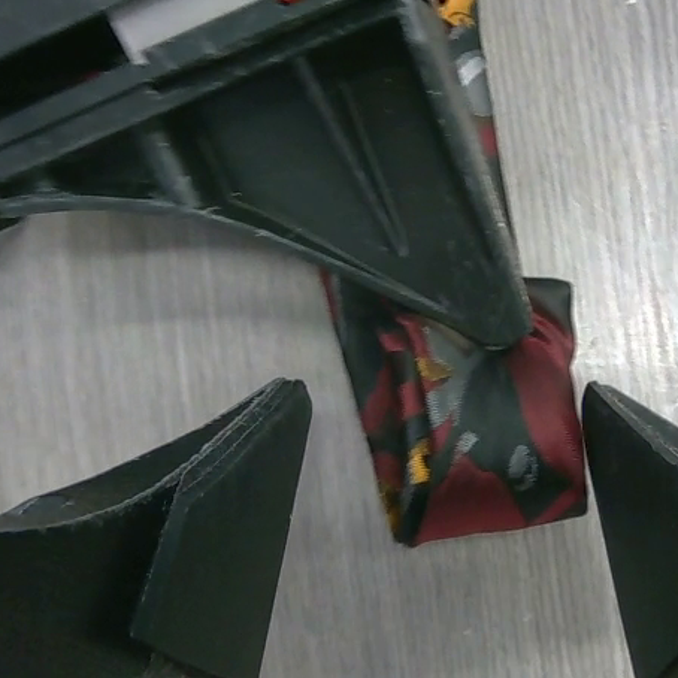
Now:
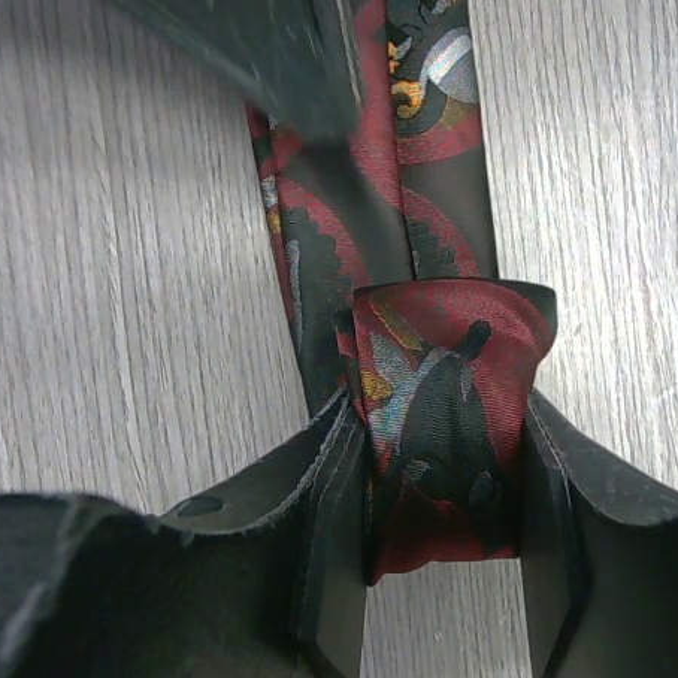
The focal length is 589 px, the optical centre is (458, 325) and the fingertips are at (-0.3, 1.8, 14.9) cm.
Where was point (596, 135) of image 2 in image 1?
[605, 162]
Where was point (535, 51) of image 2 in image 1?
[546, 89]
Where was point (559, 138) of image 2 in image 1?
[570, 166]
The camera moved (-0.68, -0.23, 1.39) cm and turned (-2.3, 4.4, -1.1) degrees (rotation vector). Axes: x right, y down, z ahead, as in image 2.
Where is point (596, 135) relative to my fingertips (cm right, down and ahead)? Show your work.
Same point in image 1: (605, 162)
Lens distortion: small
With the camera's turn undone = (605, 162) rotated by (2.3, -4.4, 1.1) degrees = (562, 142)
Shift in x = 562 − 596 = -34 px
Pixels from centre = 562 − 458 = 104 px
Depth = (focal length × move right − pixels from centre × move ahead) / shift = (589 × (-0.68) − 104 × 1.39) / (-34) = (-400.52 − 144.56) / (-34) = -545.08 / (-34) = 16.0 cm
Right of the camera = (x − centre x) × depth / focal length = (596 − 458) × 16.0 / 589 = 3.7 cm
Down from the camera = (y − centre y) × depth / focal length = (135 − 325) × 16.0 / 589 = -5.2 cm
From the fingertips = (right, down, depth) − fingertips = (3.7, -5.2, 16.0) − (-0.3, 1.8, 14.9) = (4.0, -7.0, 1.1) cm
Would the fingertips close on that exact spot? no
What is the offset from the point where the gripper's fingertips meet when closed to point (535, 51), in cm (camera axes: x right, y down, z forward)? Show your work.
Same point in image 1: (546, 89)
Lens distortion: small
With the camera's turn undone = (546, 89) rotated by (2.3, -4.4, 1.1) degrees = (506, 65)
Shift in x = 506 − 535 = -29 px
Pixels from centre = 506 − 458 = 48 px
Depth = (focal length × move right − pixels from centre × move ahead) / shift = (589 × (-0.68) − 48 × 1.39) / (-29) = (-400.52 − 66.72) / (-29) = -467.24 / (-29) = 16.1 cm
Right of the camera = (x − centre x) × depth / focal length = (535 − 458) × 16.1 / 589 = 2.1 cm
Down from the camera = (y − centre y) × depth / focal length = (51 − 325) × 16.1 / 589 = -7.5 cm
From the fingertips = (right, down, depth) − fingertips = (2.1, -7.5, 16.1) − (-0.3, 1.8, 14.9) = (2.4, -9.3, 1.2) cm
Would the fingertips close on that exact spot? no
